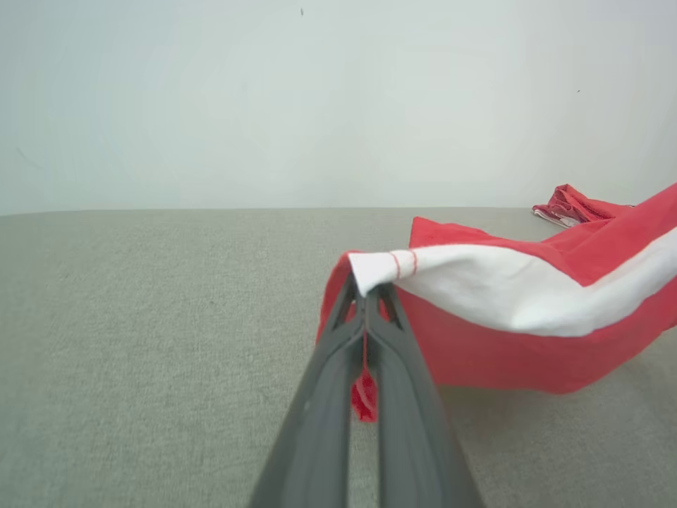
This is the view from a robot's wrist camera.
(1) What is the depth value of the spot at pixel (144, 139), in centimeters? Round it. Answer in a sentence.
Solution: The spot at pixel (144, 139) is at a depth of 50 centimeters.
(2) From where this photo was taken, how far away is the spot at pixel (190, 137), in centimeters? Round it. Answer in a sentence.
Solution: The distance from the camera to the spot at pixel (190, 137) is 51 centimeters.
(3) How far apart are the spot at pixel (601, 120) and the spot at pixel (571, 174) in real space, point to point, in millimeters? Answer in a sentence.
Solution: The actual distance between the spot at pixel (601, 120) and the spot at pixel (571, 174) is close to 125 millimeters.
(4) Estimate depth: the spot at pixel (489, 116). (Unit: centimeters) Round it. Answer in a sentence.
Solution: In camera coordinates, the spot at pixel (489, 116) has a depth of 61 centimeters.
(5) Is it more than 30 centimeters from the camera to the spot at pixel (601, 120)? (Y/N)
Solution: Y.
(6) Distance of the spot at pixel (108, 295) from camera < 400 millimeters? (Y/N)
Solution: Y.
